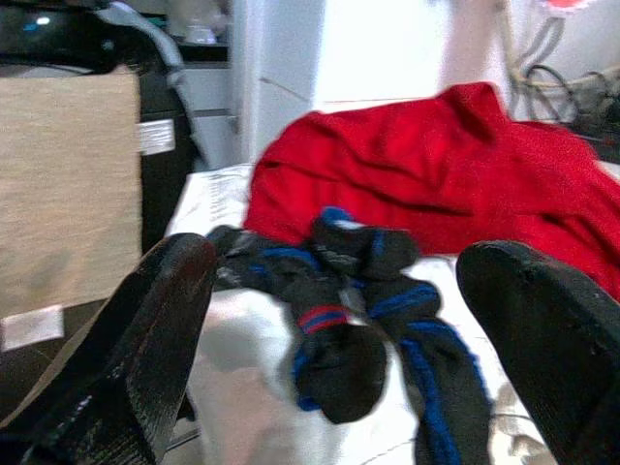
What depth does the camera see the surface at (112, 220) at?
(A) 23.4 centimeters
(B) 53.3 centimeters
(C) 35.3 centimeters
B
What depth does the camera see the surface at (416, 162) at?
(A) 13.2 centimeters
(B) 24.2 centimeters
B
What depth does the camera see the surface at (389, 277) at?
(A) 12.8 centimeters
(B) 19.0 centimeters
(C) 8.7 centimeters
B
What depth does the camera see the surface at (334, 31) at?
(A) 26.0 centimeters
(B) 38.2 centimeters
B
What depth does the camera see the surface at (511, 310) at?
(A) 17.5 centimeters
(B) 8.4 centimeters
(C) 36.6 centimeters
B
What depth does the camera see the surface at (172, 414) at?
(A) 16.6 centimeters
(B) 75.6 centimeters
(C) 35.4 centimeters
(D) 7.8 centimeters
D
